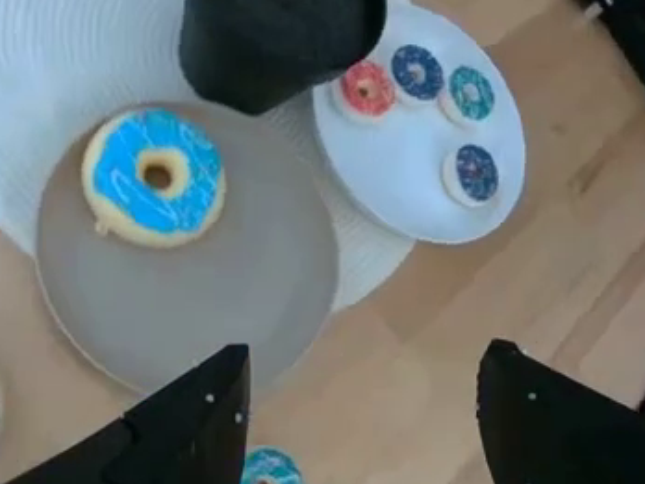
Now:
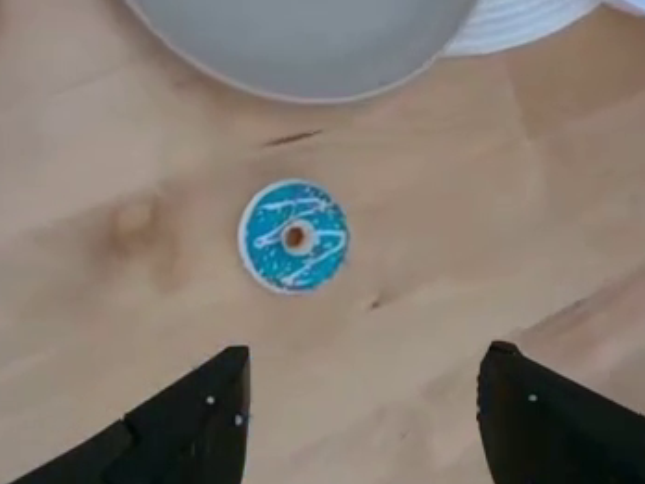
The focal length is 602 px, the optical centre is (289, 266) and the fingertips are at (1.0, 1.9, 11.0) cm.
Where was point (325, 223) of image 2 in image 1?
[282, 472]
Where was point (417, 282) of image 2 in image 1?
out of view
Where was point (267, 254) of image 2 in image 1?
out of view
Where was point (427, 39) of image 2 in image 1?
[317, 308]
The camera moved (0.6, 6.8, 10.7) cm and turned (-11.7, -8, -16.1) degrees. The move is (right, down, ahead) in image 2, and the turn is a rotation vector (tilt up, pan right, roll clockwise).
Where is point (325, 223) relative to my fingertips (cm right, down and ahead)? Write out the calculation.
Same point in image 1: (282, 472)
Lens distortion: small
Without the rotation = (282, 472) rotated by (11.7, 8, 16.1) degrees = (326, 346)
Shift in y = 346 − 223 = 123 px
Pixels from centre = 346 − 266 = 80 px
Depth = (focal length × move down − pixels from centre × move ahead) ÷ shift = (602 × 6.8 − 80 × 10.7) ÷ 123 = (4093.6 − 856) ÷ 123 = 3237.6 ÷ 123 = 26.3 cm
Right of the camera = (x − centre x) × depth ÷ focal length = (325 − 289) × 26.3 ÷ 602 = 1.6 cm
Down from the camera = (y − centre y) × depth ÷ focal length = (223 − 266) × 26.3 ÷ 602 = -1.9 cm
From the fingertips = (right, down, depth) − fingertips = (1.6, -1.9, 26.3) − (1.0, 1.9, 11.0) = (0.6, -3.8, 15.3) cm
Between the fingers? no
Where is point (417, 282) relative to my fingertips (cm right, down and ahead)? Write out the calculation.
Same point in image 1: out of view, so can't triangulate
Depth by eye ≈ 30.1 cm
Right of the camera = (x − centre x) × depth ÷ focal length = (417 − 289) × 30.1 ÷ 602 = 6.4 cm
Down from the camera = (y − centre y) × depth ÷ focal length = (282 − 266) × 30.1 ÷ 602 = 0.8 cm
From the fingertips = (right, down, depth) − fingertips = (6.4, 0.8, 30.1) − (1.0, 1.9, 11.0) = (5.4, -1.1, 19.1) cm
Between the fingers? no
